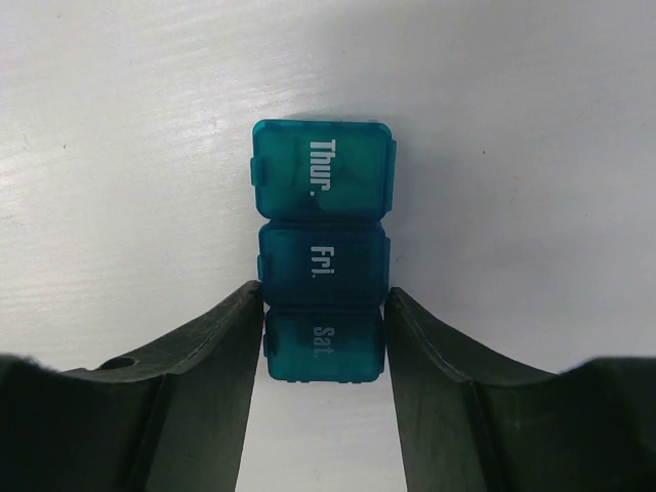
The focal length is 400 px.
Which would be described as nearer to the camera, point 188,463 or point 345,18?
point 188,463

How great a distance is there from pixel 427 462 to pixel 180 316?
11.2cm

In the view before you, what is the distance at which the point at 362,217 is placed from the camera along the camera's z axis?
11.9 centimetres

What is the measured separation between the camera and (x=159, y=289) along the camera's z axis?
0.512 feet

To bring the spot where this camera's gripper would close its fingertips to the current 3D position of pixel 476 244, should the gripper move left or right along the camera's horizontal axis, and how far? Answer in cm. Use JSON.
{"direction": "right", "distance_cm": 5.5}

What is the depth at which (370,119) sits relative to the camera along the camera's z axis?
13.0cm

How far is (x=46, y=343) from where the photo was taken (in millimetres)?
169

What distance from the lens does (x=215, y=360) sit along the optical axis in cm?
9.0

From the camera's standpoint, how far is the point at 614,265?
0.466 ft

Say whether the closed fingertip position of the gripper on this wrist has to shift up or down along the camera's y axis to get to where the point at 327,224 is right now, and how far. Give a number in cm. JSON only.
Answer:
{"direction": "up", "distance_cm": 2.4}

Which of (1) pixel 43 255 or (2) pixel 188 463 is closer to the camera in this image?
(2) pixel 188 463

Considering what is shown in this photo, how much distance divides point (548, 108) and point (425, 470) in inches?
4.37

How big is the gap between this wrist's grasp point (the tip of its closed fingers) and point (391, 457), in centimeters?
8.8

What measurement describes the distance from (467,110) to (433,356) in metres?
0.083

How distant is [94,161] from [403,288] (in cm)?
11.9

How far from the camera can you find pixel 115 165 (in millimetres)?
140

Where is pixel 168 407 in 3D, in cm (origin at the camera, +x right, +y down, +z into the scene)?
(-2.6, 2.6, 6.5)

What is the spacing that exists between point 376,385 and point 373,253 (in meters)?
0.071

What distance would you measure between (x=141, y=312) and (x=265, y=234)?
0.074 m

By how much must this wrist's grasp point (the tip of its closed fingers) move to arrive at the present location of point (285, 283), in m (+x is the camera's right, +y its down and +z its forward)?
(-0.011, -0.006, -0.023)

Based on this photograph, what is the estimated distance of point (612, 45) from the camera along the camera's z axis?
118 millimetres

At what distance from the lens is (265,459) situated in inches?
7.26

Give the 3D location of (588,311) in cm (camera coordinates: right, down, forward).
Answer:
(9.7, 2.5, 14.9)

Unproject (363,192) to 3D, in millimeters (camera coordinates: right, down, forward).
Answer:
(10, -15, 115)

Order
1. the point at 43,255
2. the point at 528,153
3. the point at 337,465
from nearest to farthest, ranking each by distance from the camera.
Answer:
1. the point at 528,153
2. the point at 43,255
3. the point at 337,465

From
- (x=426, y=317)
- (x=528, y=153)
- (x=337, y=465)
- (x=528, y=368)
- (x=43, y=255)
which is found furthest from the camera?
(x=337, y=465)
